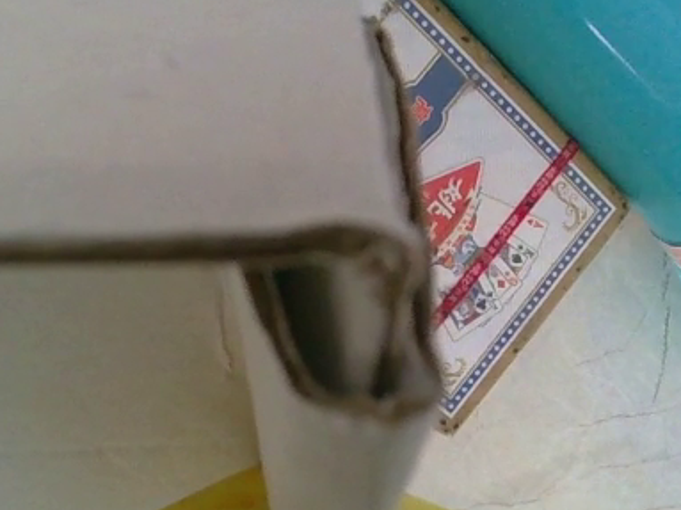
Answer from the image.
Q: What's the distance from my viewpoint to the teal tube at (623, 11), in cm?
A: Depth: 11.7 cm.
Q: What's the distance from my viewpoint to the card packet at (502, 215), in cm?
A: Depth: 13.2 cm.
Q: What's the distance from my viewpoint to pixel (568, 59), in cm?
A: Depth: 12.2 cm.
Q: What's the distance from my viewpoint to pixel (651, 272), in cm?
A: Depth: 16.8 cm.
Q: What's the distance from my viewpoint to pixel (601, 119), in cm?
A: Depth: 12.8 cm.
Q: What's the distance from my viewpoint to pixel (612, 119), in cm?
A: Depth: 12.8 cm.
